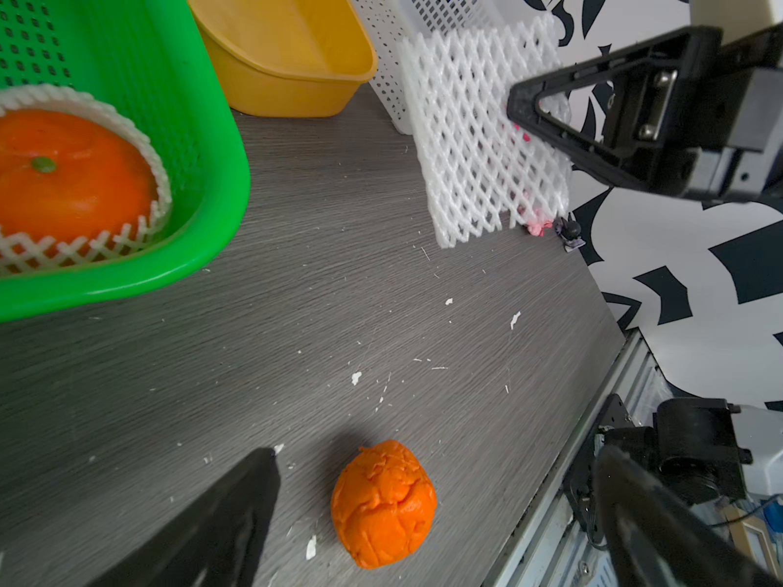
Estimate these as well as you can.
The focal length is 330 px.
[request] how far up or down should you move the gripper, in its own frame, to line up on the green basket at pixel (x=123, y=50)? (Unit: millimeters)
[reply] up: 116
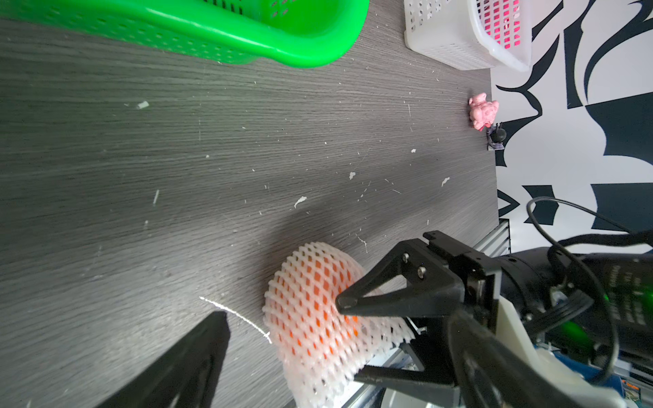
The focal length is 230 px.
[request] how far up or down should you move the gripper, in its own frame, to line up on the white perforated basket at pixel (x=474, y=34)? (Unit: millimeters)
[reply] up: 124
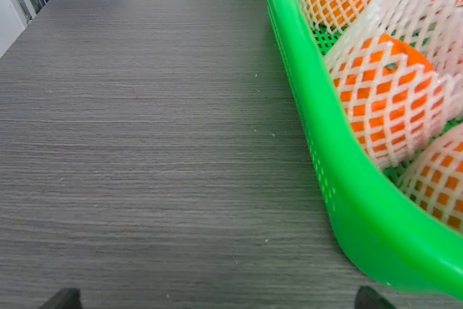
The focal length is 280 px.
[request] how far up or down should you move the gripper, in its own frame, to line up on the green basket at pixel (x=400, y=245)? (Unit: millimeters)
[reply] up: 23
